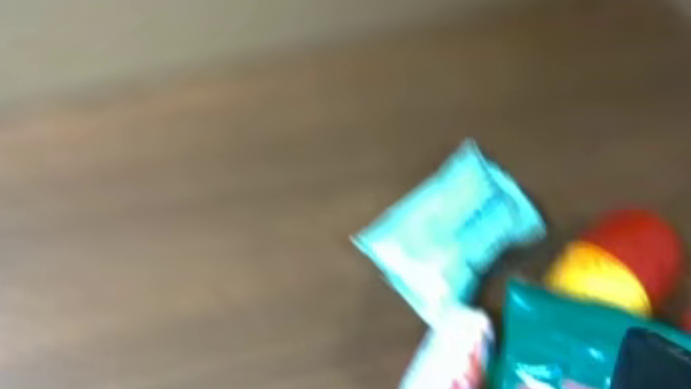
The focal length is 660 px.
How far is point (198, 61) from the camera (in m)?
0.53
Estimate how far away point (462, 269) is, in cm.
44.0
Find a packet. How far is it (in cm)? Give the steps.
Position in the image: (440, 234)
Opposite edges: (415, 189), (484, 270)
Size in the image = sqrt((484 - 415)^2 + (270 - 189)^2) = 106 px
Physical size ≈ 7.7 cm
Distance from the camera = focal length * physical size / size in the image = 660 * 7.7 / 106 = 47.9 cm
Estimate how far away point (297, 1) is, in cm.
50.7
